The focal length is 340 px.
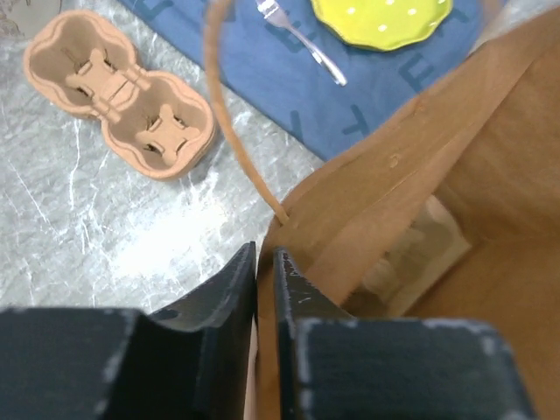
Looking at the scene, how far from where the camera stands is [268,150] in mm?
428

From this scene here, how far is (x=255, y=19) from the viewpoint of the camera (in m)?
0.43

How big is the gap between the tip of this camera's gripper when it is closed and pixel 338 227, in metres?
0.04

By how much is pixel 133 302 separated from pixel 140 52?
31.0cm

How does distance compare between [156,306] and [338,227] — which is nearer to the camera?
[338,227]

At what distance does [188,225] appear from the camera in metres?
0.41

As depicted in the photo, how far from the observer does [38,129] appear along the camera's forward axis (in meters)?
0.41

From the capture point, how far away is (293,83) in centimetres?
42.6

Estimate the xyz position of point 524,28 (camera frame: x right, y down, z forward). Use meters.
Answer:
(0.107, -0.080, 0.147)

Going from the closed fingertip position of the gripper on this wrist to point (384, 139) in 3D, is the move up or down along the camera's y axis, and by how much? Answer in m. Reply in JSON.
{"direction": "up", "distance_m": 0.050}

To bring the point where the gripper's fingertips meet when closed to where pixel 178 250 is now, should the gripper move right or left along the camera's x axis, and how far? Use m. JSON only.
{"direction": "left", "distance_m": 0.115}

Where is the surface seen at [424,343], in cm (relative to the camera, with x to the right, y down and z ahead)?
(1.4, 1.2, 3.2)

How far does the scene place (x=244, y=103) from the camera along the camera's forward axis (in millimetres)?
432

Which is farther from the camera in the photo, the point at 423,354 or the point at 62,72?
the point at 62,72

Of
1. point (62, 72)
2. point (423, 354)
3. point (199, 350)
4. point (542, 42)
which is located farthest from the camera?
point (62, 72)

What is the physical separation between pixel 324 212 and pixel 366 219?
0.03 meters

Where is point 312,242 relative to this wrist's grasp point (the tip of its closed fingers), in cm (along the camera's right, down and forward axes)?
(2.2, -0.3, 1.6)

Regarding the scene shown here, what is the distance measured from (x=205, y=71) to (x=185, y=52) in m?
0.04

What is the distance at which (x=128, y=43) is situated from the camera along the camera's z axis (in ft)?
1.20

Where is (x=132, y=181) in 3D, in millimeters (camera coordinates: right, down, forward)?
(-178, -37, 414)

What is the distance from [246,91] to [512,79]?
315mm

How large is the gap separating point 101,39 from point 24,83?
129 mm

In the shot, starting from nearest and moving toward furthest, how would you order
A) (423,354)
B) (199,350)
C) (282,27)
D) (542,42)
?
(423,354) < (199,350) < (542,42) < (282,27)

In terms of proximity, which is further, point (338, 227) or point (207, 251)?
point (207, 251)

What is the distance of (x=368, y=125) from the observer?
1.416ft

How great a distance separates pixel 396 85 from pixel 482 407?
0.47 metres

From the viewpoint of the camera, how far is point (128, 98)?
36.2 cm
